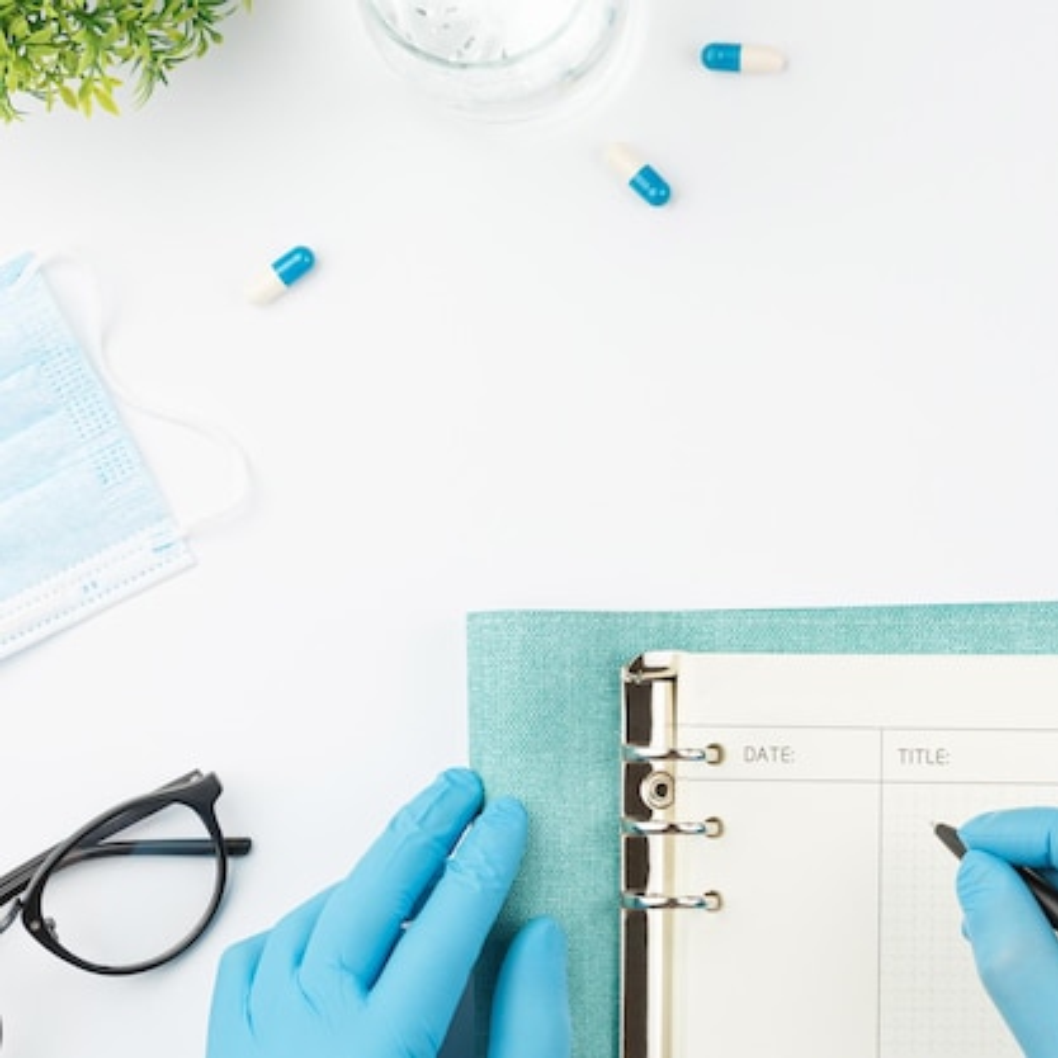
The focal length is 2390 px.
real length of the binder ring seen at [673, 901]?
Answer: 2.4 centimetres
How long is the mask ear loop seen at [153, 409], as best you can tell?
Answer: 8.6 centimetres
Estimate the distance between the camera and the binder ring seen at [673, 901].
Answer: 60.1 centimetres
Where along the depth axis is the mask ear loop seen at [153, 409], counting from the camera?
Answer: 63.4 centimetres
